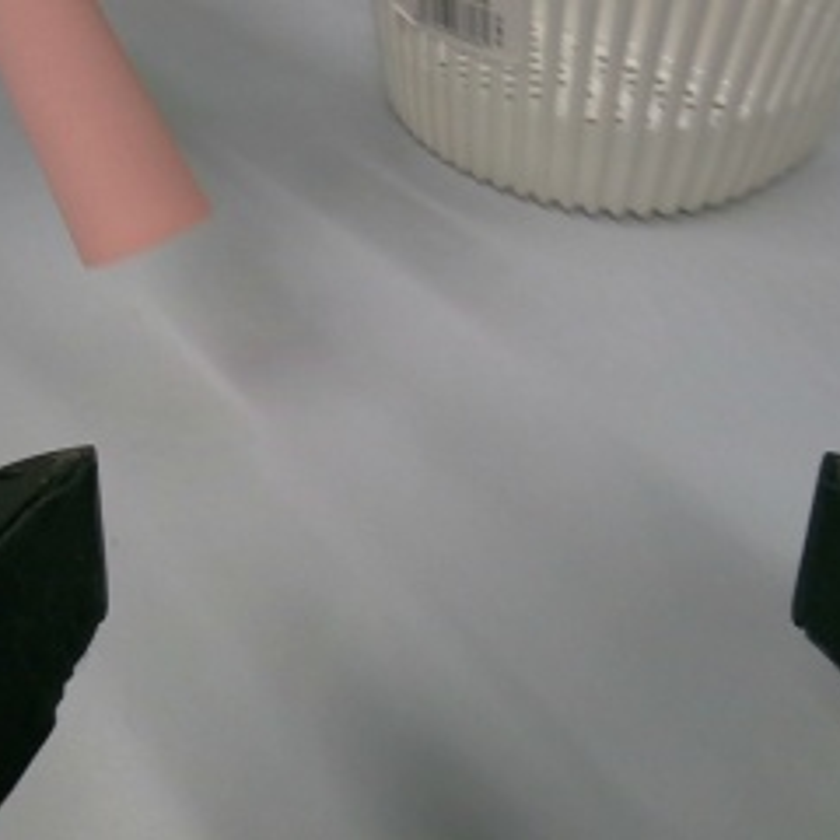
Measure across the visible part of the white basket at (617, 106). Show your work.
Physical span ≈ 12.9 cm
Opposite edges: (393, 108), (834, 108)
Span in pixels = 834 − 393 = 441 px
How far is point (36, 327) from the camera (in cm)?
21.8
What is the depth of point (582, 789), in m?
0.132
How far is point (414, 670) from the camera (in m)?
0.147
